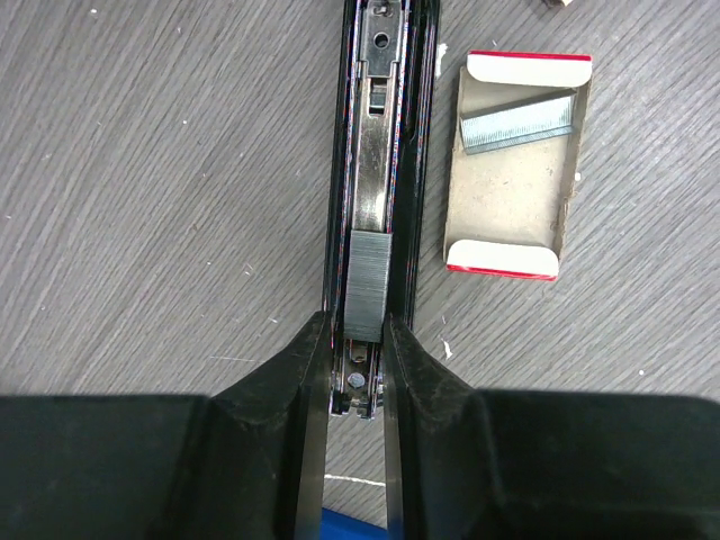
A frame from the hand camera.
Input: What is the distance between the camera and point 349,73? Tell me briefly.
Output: I'd say 13.4 centimeters.
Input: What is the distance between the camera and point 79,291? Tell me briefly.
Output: I'd say 19.6 centimeters.
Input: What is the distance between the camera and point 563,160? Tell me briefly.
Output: I'd say 15.1 centimeters.
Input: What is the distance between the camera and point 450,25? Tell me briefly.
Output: I'd say 14.7 centimeters.
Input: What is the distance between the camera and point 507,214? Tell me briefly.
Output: I'd say 15.7 centimeters.
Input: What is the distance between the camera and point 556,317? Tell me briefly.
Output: I'd say 16.4 centimeters.
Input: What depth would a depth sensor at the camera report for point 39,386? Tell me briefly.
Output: Somewhere near 21.2 centimeters.
